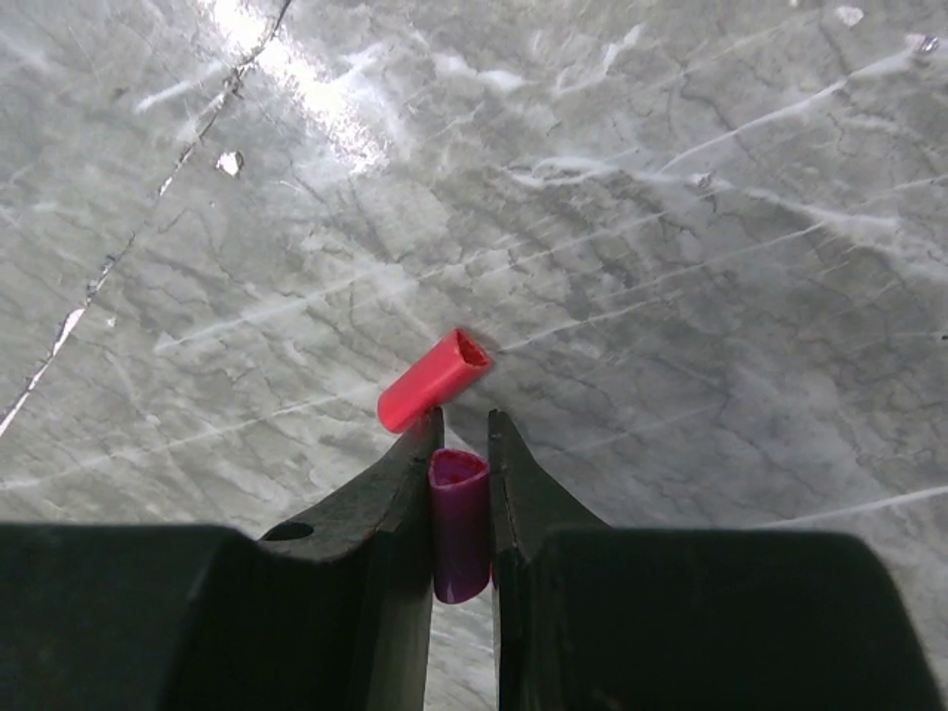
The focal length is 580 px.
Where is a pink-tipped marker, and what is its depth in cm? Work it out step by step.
Location: (455, 473)
Opposite edges: (457, 450), (461, 601)
Size in the image = sqrt((461 - 457)^2 + (601 - 450)^2) = 151 px
True size ≈ 3.0 cm
Depth = focal length * true size / size in the image = 580 * 3.0 / 151 = 11.5 cm
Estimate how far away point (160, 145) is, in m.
0.134
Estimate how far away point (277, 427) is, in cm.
16.7
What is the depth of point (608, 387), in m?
0.147
